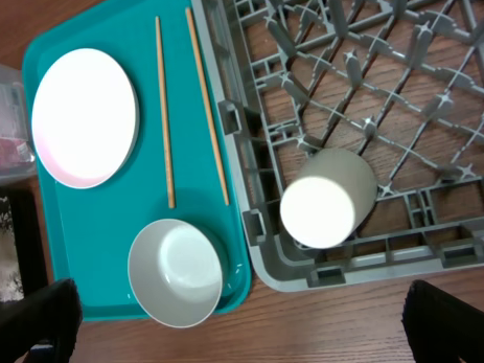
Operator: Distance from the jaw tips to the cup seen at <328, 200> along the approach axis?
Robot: 14.4 centimeters
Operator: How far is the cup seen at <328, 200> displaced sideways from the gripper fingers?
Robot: Right 6.3 centimeters
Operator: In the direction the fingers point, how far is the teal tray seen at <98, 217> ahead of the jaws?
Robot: 32.9 centimeters
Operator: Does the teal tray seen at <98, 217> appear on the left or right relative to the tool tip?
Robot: Left
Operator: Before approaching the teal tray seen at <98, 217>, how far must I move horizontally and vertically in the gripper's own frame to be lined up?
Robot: Left 19.9 centimeters; down 17.9 centimeters
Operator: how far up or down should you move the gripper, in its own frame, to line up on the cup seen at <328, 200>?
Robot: Down 4.9 centimeters
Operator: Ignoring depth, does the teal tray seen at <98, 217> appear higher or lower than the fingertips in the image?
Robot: Higher
